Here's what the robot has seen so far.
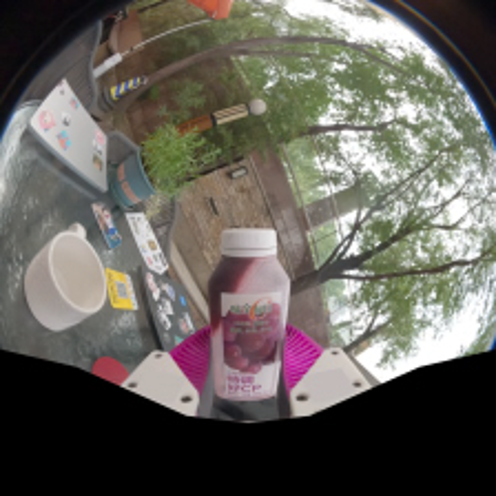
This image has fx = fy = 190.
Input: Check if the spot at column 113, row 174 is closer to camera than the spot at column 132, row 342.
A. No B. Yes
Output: A. No
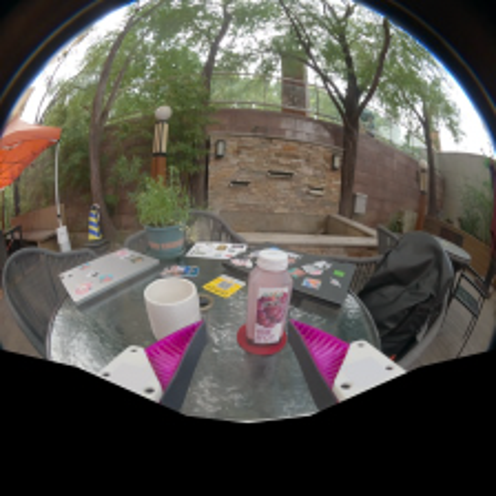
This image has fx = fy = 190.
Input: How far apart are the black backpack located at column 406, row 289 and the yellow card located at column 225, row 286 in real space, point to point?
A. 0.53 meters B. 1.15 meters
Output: A. 0.53 meters
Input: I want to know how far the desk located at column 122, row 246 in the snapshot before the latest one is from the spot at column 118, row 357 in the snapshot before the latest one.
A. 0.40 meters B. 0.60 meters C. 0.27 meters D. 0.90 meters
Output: C. 0.27 meters
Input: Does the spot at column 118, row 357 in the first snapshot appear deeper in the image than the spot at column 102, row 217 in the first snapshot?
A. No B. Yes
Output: A. No
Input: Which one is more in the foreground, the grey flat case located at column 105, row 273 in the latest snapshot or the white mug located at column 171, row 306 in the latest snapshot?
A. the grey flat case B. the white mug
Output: B. the white mug
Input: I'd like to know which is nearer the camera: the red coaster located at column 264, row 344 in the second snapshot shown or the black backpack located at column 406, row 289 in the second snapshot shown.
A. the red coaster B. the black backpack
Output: A. the red coaster
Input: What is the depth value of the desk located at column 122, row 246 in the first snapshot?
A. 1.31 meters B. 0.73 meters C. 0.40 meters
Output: C. 0.40 meters
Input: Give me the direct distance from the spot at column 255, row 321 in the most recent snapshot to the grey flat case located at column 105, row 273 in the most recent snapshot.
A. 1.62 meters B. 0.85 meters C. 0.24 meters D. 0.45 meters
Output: D. 0.45 meters
